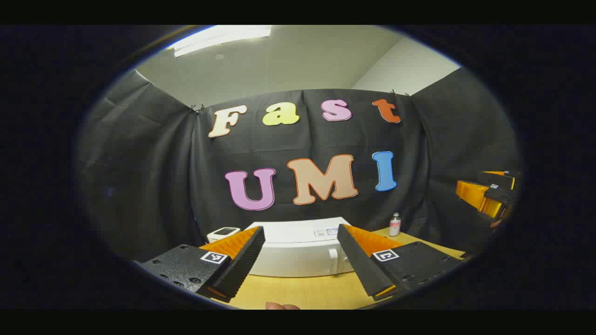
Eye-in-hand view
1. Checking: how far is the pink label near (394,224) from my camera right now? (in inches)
22.3
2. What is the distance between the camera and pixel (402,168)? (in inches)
28.1
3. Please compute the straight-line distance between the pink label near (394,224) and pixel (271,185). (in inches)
26.0
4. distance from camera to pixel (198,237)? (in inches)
28.8
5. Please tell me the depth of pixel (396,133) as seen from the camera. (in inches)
29.3
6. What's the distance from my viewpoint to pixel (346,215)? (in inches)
28.5
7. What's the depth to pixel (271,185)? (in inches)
28.9
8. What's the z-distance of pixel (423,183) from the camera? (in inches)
25.5
